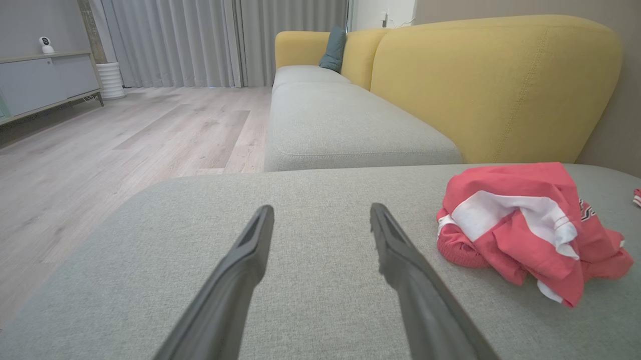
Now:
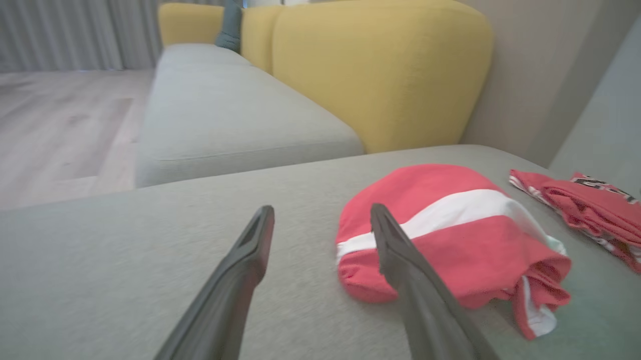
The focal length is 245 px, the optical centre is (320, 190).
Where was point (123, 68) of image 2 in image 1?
[242, 86]
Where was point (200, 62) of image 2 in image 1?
[309, 81]
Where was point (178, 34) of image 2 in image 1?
[289, 58]
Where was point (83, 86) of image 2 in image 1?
[213, 99]
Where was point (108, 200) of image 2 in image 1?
[265, 174]
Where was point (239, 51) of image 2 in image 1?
[340, 71]
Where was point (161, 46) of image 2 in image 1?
[273, 68]
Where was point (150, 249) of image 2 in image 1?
[302, 206]
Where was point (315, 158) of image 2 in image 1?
[414, 165]
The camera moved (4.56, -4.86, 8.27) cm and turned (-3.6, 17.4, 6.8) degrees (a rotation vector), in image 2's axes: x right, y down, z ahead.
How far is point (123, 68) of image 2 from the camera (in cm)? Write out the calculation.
Same point in image 1: (242, 86)
Lens distortion: too large to triangulate
Depth by eye ≈ 274.3 cm
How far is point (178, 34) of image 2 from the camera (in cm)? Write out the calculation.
Same point in image 1: (289, 58)
Lens distortion: small
With the camera's turn undone = (289, 58) rotated by (3.6, -17.4, -6.8) degrees = (185, 32)
Shift in x = 185 − 178 = 7 px, too small to triangulate
Depth by eye ≈ 217.7 cm
